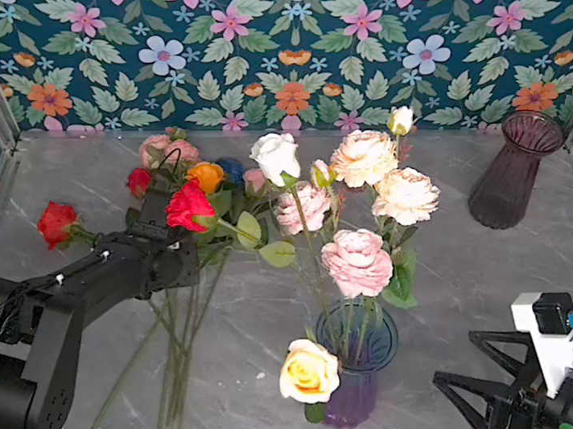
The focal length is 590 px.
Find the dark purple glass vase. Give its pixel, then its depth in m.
(500, 198), 1.092 m
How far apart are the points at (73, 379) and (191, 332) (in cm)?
42.0
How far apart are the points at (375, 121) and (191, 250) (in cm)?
54.7
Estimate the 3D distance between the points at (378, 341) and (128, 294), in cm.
31.6
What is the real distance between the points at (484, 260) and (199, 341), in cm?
51.6
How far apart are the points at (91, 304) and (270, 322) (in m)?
0.44
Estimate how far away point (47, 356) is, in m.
0.49
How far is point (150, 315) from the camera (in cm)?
96.8
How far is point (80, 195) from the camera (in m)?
1.14
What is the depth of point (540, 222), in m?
1.08
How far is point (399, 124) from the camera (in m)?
0.65
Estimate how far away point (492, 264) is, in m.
1.04
